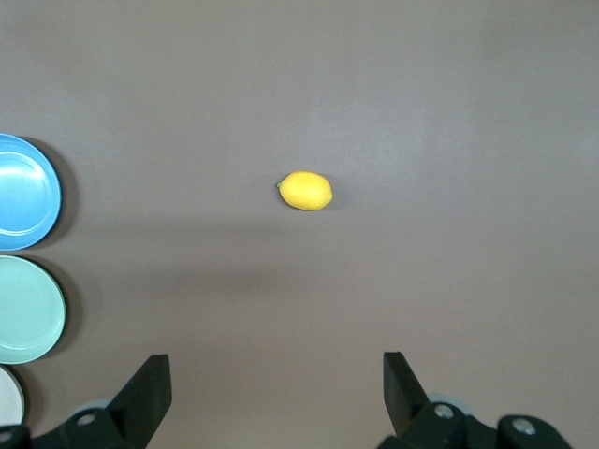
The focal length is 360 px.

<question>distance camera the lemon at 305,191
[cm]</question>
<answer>It's about 57 cm away.</answer>
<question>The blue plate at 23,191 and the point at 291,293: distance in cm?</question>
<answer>approx 50 cm</answer>
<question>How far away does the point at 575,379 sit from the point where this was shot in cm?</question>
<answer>It's roughly 66 cm from the lens.</answer>
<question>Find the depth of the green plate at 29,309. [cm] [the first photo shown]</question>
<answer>It's about 65 cm away.</answer>
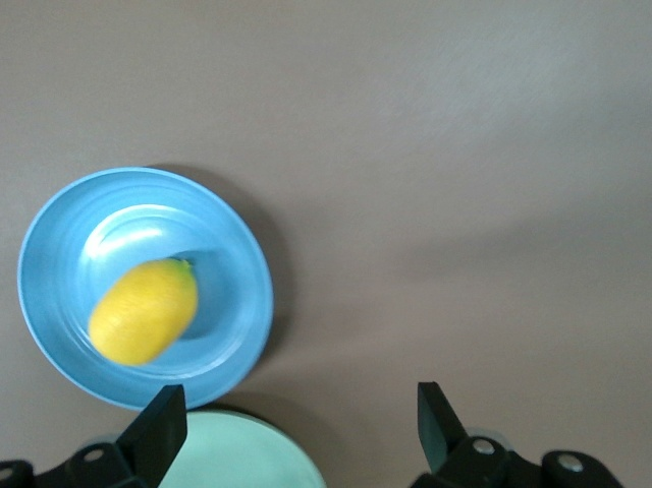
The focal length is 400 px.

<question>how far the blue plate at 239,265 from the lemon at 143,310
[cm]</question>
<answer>Straight line: 8 cm.</answer>
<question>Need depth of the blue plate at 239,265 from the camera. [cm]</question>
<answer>I'd estimate 30 cm.</answer>
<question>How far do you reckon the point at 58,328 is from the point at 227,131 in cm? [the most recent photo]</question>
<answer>Around 21 cm.</answer>
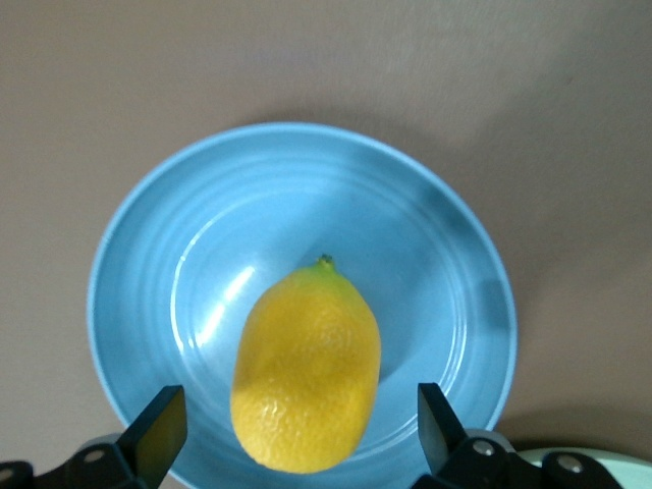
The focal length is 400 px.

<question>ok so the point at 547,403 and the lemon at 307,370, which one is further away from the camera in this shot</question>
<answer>The point at 547,403, by depth.</answer>
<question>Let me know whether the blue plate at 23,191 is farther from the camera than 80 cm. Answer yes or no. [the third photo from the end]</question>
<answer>No</answer>
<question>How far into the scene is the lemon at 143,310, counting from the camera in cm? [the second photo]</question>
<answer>Roughly 26 cm from the viewpoint.</answer>
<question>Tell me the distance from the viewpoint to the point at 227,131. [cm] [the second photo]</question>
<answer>Roughly 30 cm.</answer>
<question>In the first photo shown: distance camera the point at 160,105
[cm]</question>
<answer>Around 61 cm.</answer>
